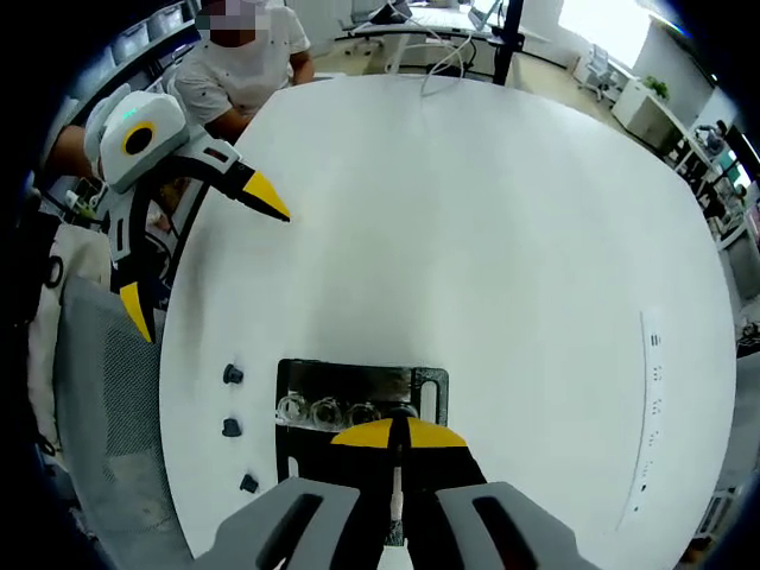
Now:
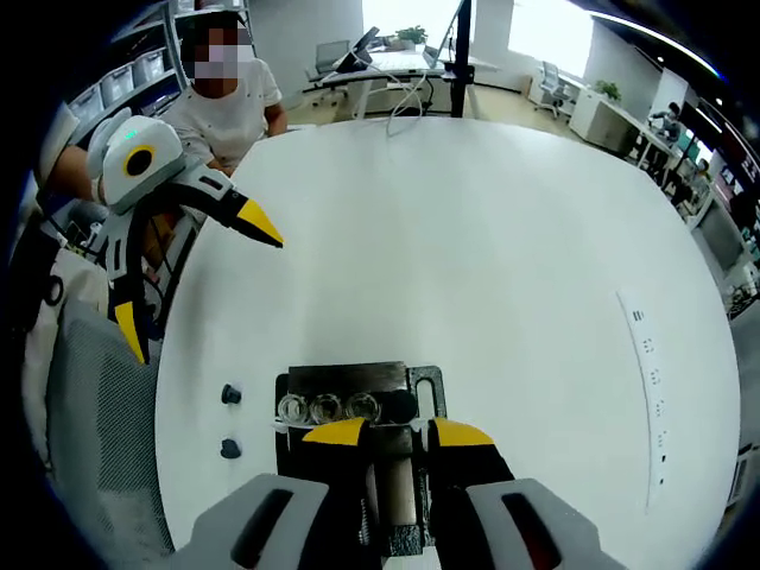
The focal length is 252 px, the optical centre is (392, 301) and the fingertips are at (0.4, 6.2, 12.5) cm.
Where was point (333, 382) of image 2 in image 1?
[334, 385]
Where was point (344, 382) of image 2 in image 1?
[346, 387]
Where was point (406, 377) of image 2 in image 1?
[411, 383]
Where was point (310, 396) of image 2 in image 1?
[311, 397]
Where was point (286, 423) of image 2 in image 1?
[287, 421]
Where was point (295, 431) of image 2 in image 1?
[297, 429]
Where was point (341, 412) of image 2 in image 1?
[341, 419]
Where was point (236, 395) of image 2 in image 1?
[237, 375]
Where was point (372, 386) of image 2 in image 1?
[374, 394]
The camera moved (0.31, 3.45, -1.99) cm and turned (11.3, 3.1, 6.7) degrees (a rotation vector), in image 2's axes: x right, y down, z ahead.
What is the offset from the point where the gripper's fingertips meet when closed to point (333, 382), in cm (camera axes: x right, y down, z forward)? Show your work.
In image 1: (334, 385)
Lens distortion: small
With the camera's turn undone = (334, 385) rotated by (-11.3, -3.1, -6.7) degrees = (328, 455)
Shift in y = 455 − 382 = 73 px
Pixels from centre = 455 − 301 = 154 px
Depth = (focal length × move down − pixels from centre × move ahead) ÷ shift = (252 × 3.45 − 154 × (-1.99)) ÷ 73 = (869.4 − (-306.46)) ÷ 73 = 1175.86 ÷ 73 = 16.1 cm
Right of the camera ≈ -4.1 cm
Down from the camera ≈ 5.6 cm
From the fingertips = (right, down, depth) − fingertips = (-4.1, 5.6, 16.1) − (0.4, 6.2, 12.5) = (-4.5, -0.6, 3.6) cm
Would closing now pinch that exact spot? no
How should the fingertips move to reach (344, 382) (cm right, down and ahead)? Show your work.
In image 1: (346, 387)
Lens distortion: small
With the camera's turn undone = (346, 387) rotated by (-11.3, -3.1, -6.7) degrees = (341, 455)
Shift in y = 455 − 382 = 73 px
Pixels from centre = 455 − 301 = 154 px
Depth = (focal length × move down − pixels from centre × move ahead) ÷ shift = (252 × 3.45 − 154 × (-1.99)) ÷ 73 = (869.4 − (-306.46)) ÷ 73 = 1175.86 ÷ 73 = 16.1 cm
Right of the camera ≈ -3.2 cm
Down from the camera ≈ 5.5 cm
From the fingertips = (right, down, depth) − fingertips = (-3.2, 5.5, 16.1) − (0.4, 6.2, 12.5) = (-3.6, -0.7, 3.6) cm
Would closing now pinch that exact spot? no
